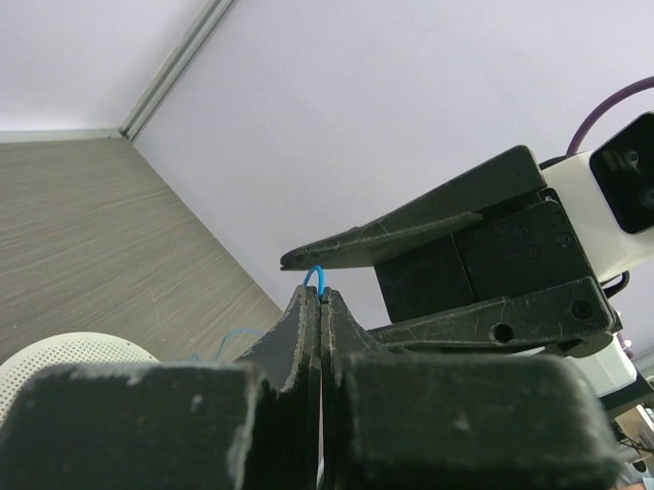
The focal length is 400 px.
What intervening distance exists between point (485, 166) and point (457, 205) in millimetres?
24

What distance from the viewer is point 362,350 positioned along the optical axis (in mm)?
87

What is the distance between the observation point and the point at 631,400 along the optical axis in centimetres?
42.8

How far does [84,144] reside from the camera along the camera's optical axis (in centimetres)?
72.5

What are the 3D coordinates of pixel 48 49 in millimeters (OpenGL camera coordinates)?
(-405, 287, -575)

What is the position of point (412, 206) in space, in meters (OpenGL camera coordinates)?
(0.038, 0.018, -0.183)

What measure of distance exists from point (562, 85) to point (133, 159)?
79.8 centimetres

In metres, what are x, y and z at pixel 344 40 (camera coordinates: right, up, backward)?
(0.030, 0.373, -0.718)

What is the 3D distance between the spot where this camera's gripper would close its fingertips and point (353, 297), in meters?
0.712

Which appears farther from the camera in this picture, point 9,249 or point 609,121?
point 609,121

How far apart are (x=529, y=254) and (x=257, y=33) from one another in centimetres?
74.1

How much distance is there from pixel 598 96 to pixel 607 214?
0.603m

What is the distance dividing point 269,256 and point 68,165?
0.405 metres

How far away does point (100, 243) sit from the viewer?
2.013 feet

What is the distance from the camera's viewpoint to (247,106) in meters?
0.799

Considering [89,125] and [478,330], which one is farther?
[89,125]

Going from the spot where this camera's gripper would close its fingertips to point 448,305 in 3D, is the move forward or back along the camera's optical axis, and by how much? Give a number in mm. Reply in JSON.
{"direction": "forward", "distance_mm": 43}

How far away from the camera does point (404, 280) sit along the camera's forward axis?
0.209 metres

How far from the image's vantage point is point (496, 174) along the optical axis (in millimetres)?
182

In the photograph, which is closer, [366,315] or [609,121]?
[609,121]

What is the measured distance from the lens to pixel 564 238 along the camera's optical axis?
17.2cm

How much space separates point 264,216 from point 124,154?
30.2 cm

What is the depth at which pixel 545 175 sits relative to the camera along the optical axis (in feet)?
0.619

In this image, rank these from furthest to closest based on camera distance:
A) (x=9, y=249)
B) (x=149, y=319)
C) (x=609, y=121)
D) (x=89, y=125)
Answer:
(x=89, y=125) → (x=609, y=121) → (x=149, y=319) → (x=9, y=249)

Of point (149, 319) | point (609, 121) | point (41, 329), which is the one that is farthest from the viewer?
point (609, 121)

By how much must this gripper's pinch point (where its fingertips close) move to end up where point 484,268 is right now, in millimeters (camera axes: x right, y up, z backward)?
(76, 8, -36)

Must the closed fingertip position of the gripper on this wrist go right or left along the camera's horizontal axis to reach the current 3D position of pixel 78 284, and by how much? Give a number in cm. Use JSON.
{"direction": "left", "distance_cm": 33.7}
